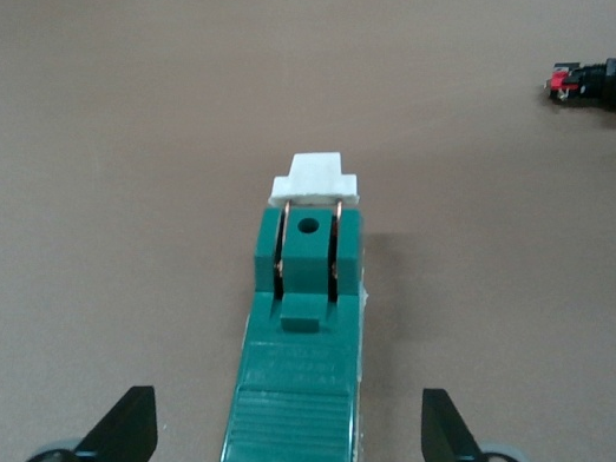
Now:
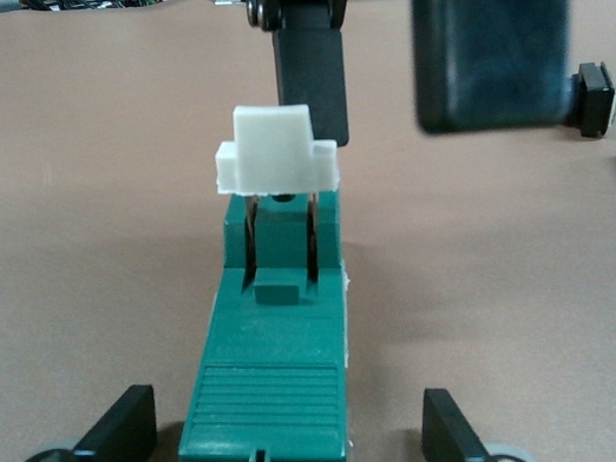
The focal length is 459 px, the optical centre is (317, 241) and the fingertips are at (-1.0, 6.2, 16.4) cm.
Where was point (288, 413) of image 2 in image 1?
[306, 436]
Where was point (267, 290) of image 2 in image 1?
[291, 322]
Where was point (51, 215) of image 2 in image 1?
[102, 209]
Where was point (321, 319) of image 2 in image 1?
[337, 348]
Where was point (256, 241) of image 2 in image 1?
[283, 271]
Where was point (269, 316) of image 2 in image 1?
[293, 343]
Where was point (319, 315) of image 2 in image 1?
[336, 343]
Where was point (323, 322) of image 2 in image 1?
[339, 350]
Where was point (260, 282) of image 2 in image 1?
[286, 313]
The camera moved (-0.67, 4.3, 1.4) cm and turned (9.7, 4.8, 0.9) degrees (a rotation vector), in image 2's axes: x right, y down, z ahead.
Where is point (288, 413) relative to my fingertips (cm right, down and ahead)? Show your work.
Match in image 1: (306, 436)
Lens distortion: small
Corrected for the turn = (306, 436) rotated by (-9.7, -4.8, -0.9) degrees = (268, 538)
Shift in y = 538 - 413 = 125 px
Pixels from centre = 538 - 241 = 297 px
Depth = (focal length · move down - pixels from centre · move ahead) / shift = (459 · 4.3 - 297 · 1.4) / 125 = (1973.7 - 415.8) / 125 = 1557.9 / 125 = 12.5 cm
Right of the camera = (x - centre x) · depth / focal length = (288 - 317) · 12.5 / 459 = -0.8 cm
Down from the camera = (y - centre y) · depth / focal length = (413 - 241) · 12.5 / 459 = 4.7 cm
Offset = (right, down, depth) - fingertips = (-0.8, 4.7, 12.5) - (-1.0, 6.2, 16.4) = (0.2, -1.5, -3.9) cm
If I closed now, would that point be between the fingertips? no
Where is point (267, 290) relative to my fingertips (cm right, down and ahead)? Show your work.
Match in image 1: (291, 322)
Lens distortion: small
Corrected for the turn = (291, 322) rotated by (-9.7, -4.8, -0.9) degrees = (252, 407)
Shift in y = 407 - 290 = 117 px
Pixels from centre = 407 - 241 = 166 px
Depth = (focal length · move down - pixels from centre · move ahead) / shift = (459 · 4.3 - 166 · 1.4) / 117 = (1973.7 - 232.4) / 117 = 1741.3 / 117 = 14.9 cm
Right of the camera = (x - centre x) · depth / focal length = (267 - 317) · 14.9 / 459 = -1.6 cm
Down from the camera = (y - centre y) · depth / focal length = (290 - 241) · 14.9 / 459 = 1.6 cm
Offset = (right, down, depth) - fingertips = (-1.6, 1.6, 14.9) - (-1.0, 6.2, 16.4) = (-0.6, -4.6, -1.5) cm
If I closed now, would that point be between the fingertips? no
